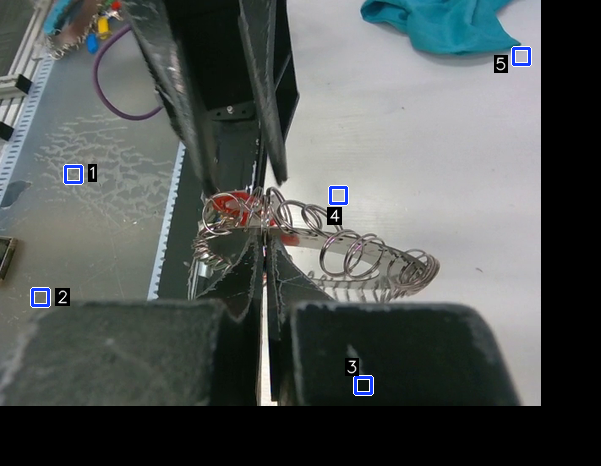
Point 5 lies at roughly 0.400 metres from the camera.
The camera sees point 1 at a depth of 0.540 metres.
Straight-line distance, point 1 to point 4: 0.431 metres.
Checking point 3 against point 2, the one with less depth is point 3.
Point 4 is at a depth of 0.407 metres.
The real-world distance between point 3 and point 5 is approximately 0.515 metres.
